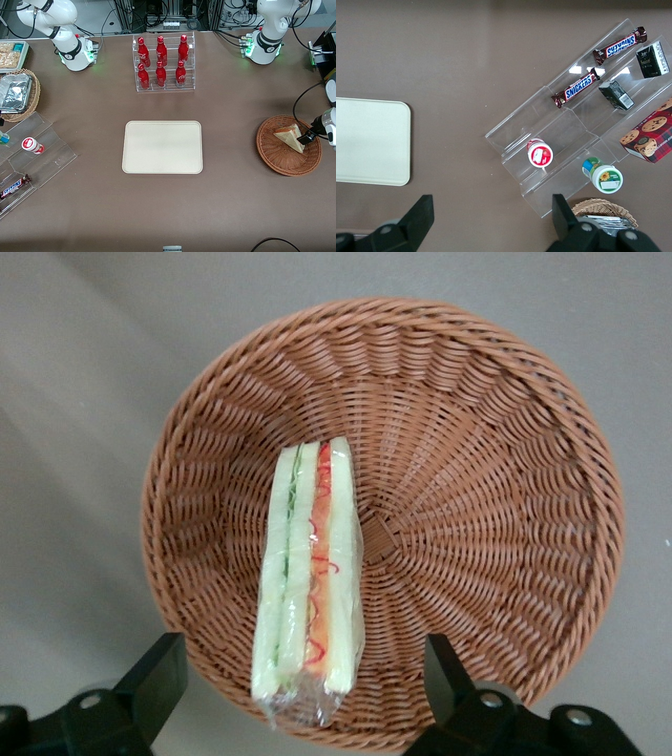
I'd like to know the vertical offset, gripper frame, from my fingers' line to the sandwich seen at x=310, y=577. Move 0.8 centimetres up.
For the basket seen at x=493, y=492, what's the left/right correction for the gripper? Just about 11.7 centimetres right.
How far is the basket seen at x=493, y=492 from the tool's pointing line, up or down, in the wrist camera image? Around 4.5 centimetres up, I think.
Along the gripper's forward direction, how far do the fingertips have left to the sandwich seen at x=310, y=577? Roughly 5.3 centimetres.
